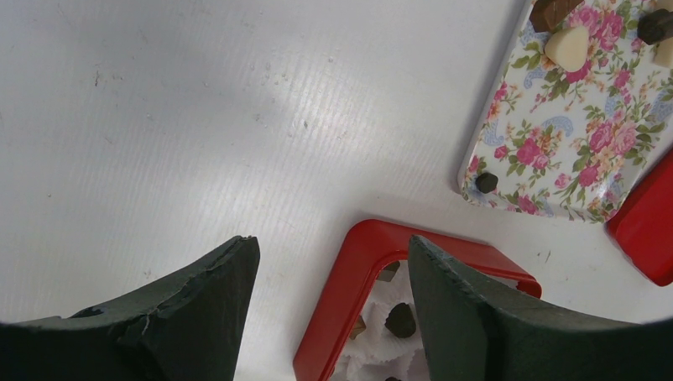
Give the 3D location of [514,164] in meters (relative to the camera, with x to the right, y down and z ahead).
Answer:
(0.164, -0.023, 0.335)

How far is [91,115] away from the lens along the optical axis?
22.4 centimetres

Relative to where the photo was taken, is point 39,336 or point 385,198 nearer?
point 39,336

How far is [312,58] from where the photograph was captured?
0.250 meters

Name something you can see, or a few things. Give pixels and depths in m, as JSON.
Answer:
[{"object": "tray", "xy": [577, 133], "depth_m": 0.343}, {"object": "cup", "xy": [399, 320], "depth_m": 0.348}]

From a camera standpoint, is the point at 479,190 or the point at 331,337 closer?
the point at 331,337

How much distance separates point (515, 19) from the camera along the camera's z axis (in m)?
0.283

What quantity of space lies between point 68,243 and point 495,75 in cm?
34.5

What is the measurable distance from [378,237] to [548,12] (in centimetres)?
21.4

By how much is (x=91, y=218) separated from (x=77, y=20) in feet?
0.412

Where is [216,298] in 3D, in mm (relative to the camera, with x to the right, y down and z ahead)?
(-34, 31, 103)

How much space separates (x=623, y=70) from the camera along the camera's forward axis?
329 mm

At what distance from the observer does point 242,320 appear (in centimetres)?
13.1

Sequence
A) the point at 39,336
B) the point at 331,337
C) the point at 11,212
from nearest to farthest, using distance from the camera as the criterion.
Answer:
the point at 39,336
the point at 11,212
the point at 331,337

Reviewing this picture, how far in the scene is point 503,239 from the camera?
37.5 cm

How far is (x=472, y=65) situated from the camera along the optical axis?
287 mm

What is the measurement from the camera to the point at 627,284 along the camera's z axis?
0.478 meters

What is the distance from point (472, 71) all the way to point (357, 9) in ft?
0.350
